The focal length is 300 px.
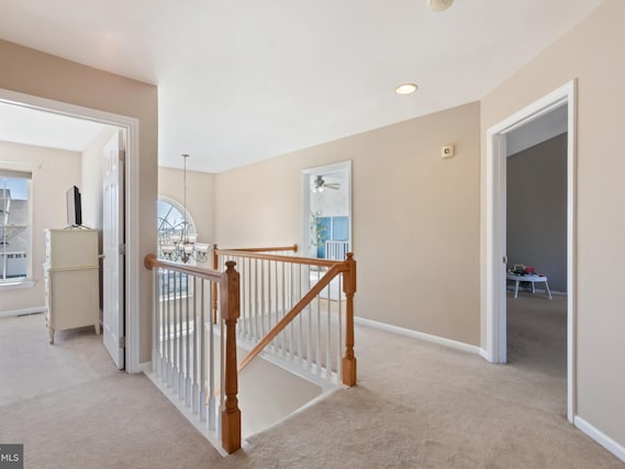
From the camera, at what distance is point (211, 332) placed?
1.77m

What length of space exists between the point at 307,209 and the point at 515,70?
288 centimetres

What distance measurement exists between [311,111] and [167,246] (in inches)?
130

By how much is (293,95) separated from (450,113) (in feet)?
5.27

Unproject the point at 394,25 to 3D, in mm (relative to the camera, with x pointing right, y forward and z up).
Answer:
(499, 1883, 1278)

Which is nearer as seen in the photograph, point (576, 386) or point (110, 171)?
point (576, 386)

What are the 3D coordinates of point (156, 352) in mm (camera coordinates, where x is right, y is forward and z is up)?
(-1295, 2446, -972)

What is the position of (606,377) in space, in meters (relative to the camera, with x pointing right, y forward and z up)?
(1.58, 1.71, -0.77)

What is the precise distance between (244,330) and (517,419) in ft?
8.51

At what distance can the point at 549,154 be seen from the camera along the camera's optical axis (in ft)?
20.1

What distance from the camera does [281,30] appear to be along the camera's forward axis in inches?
74.7

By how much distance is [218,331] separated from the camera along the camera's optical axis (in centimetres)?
376

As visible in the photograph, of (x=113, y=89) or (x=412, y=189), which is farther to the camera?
(x=412, y=189)

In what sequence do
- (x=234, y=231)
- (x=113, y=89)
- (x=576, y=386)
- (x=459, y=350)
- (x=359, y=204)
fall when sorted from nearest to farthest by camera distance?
(x=576, y=386) < (x=113, y=89) < (x=459, y=350) < (x=359, y=204) < (x=234, y=231)

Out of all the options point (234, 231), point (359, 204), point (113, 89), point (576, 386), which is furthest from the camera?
point (234, 231)

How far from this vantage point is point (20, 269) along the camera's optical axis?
4.22 m

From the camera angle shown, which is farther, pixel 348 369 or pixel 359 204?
pixel 359 204

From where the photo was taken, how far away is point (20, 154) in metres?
4.09

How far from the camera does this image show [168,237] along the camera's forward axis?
6.03 m

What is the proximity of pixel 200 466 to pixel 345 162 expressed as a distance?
137 inches

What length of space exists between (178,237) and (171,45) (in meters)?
2.90

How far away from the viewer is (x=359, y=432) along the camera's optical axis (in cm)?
178

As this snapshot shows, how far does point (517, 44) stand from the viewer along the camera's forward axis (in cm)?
210
